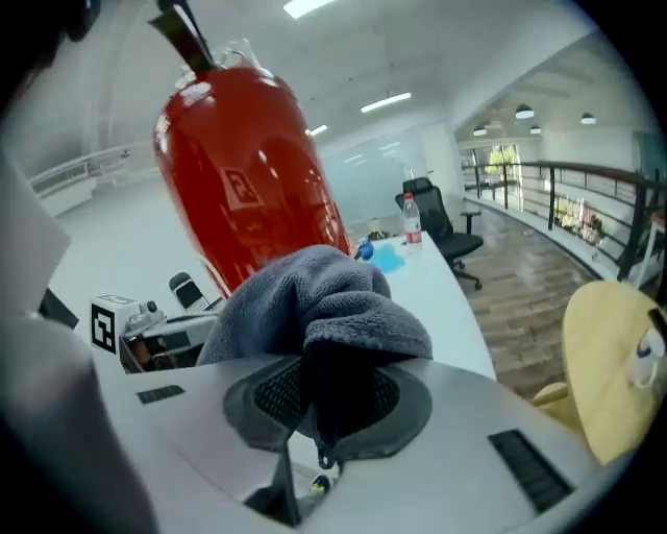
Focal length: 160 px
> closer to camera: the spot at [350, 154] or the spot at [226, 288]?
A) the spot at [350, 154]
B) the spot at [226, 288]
B
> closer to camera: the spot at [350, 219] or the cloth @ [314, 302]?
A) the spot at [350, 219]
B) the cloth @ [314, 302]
B
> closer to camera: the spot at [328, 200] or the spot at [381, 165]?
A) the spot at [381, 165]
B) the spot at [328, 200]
B
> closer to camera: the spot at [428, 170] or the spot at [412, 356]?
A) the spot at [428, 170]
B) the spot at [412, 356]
B
